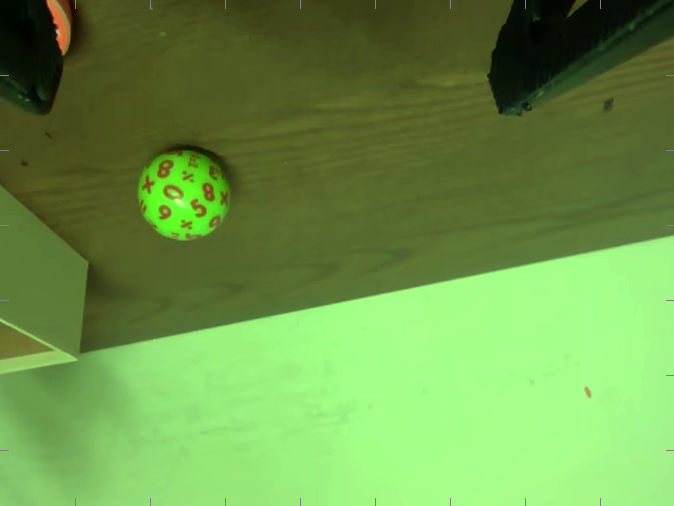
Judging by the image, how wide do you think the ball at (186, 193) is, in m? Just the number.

0.063

